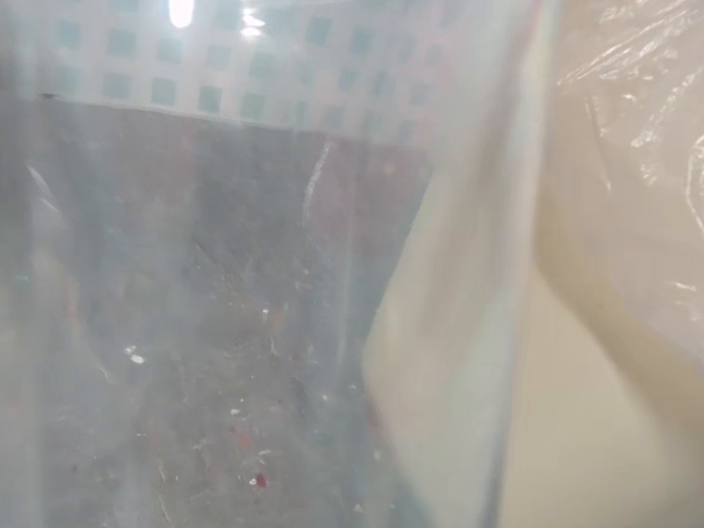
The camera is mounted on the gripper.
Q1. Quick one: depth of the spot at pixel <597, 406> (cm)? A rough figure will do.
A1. About 25 centimeters.

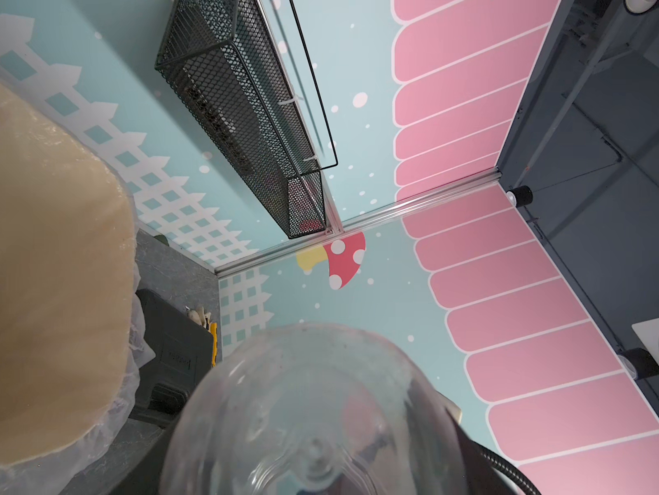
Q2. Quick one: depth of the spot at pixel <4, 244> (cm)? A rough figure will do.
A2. About 23 centimeters.

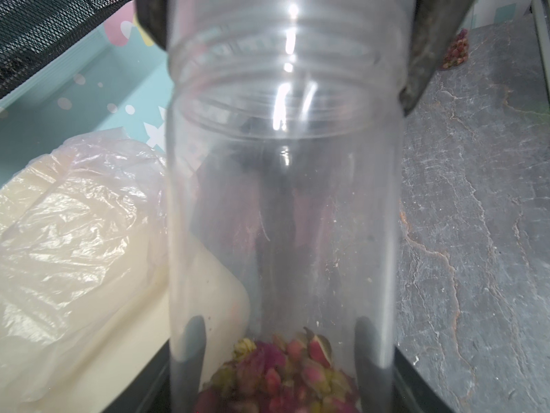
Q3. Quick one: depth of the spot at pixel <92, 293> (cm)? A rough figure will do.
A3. About 14 centimeters.

